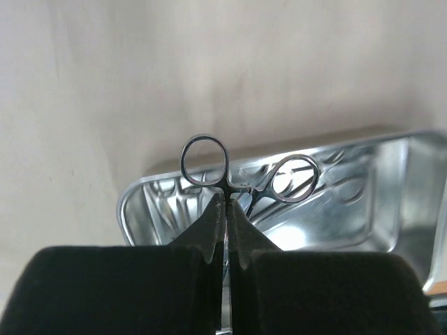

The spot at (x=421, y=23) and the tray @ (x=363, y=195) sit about 14cm from each other.
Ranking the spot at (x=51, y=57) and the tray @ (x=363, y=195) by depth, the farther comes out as the tray @ (x=363, y=195).
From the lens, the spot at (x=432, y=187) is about 24cm away.
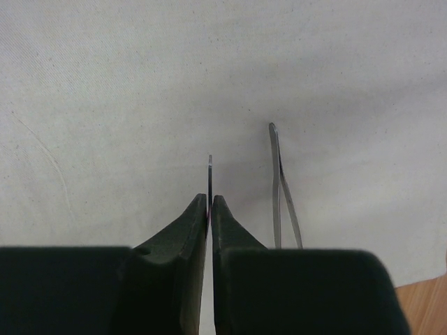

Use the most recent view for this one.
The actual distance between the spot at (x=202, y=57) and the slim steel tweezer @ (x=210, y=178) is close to 7cm.
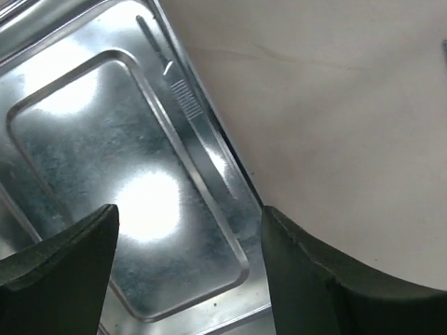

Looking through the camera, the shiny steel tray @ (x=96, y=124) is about 22cm away.
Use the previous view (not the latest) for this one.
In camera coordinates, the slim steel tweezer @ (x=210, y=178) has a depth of 16cm.
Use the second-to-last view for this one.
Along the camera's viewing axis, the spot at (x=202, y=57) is 13cm out.
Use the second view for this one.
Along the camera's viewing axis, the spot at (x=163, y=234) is 9cm out.
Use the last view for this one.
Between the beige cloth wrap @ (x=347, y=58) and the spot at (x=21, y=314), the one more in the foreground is the spot at (x=21, y=314).
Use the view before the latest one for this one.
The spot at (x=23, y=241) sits 15cm from the camera.
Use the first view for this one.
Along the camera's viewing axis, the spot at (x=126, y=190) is 22cm out.
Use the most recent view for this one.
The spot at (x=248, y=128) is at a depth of 22cm.
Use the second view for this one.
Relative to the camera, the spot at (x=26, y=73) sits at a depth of 12cm.
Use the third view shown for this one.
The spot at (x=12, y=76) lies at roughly 21cm from the camera.
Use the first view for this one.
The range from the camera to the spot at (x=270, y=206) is 24cm.
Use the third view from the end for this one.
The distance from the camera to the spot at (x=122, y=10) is 18cm.
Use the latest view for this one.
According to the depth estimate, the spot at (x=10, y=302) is 7cm from the camera.
